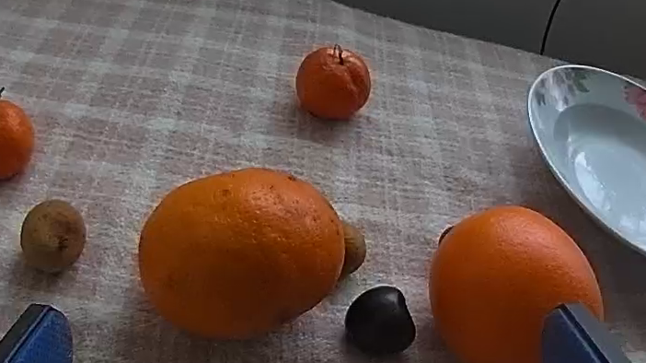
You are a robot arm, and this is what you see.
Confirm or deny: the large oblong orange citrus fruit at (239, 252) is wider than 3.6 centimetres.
yes
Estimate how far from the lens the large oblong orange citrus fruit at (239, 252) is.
171 millimetres
